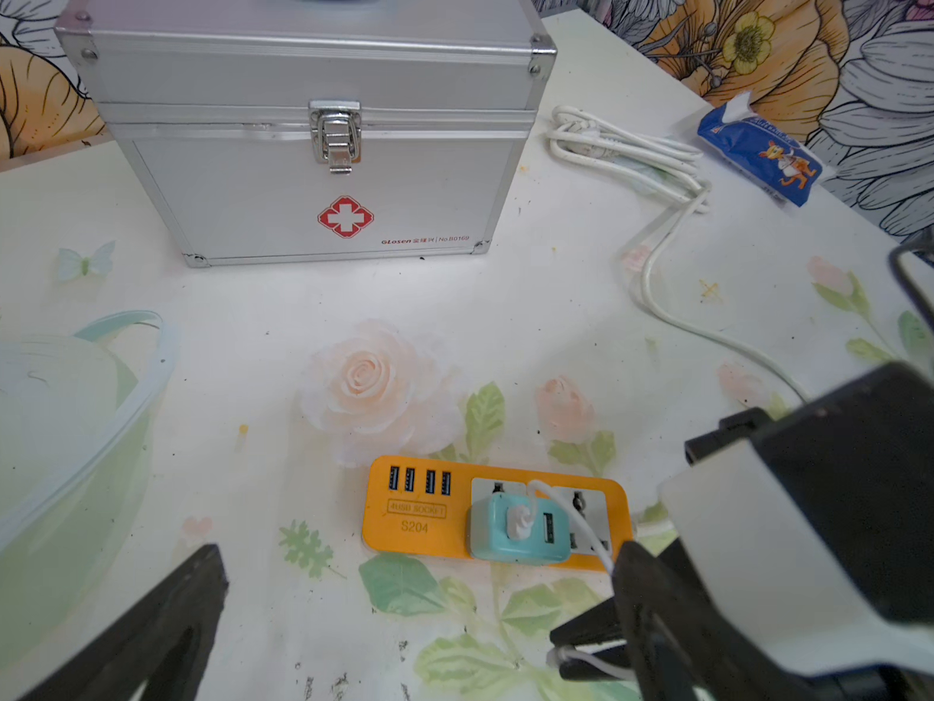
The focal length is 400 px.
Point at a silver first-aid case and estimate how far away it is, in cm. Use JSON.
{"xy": [320, 129], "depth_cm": 23.2}
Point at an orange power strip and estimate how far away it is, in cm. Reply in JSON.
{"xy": [422, 493], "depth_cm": 23.6}
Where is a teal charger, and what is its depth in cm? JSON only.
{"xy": [544, 548], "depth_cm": 19.1}
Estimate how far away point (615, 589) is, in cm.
9.8
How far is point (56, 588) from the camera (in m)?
0.22
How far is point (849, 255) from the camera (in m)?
0.42
